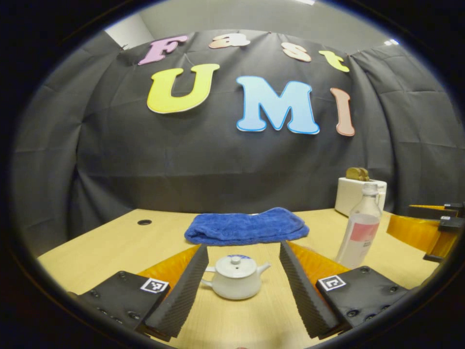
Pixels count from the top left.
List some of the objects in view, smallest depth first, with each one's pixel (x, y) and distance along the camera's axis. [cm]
- white teapot: [236, 277]; 17.4 cm
- clear bottle: [364, 218]; 17.9 cm
- blue towel: [276, 224]; 46.5 cm
- white toaster: [349, 191]; 50.4 cm
- yellow letter U: [160, 100]; 56.3 cm
- blue letter M: [258, 94]; 61.2 cm

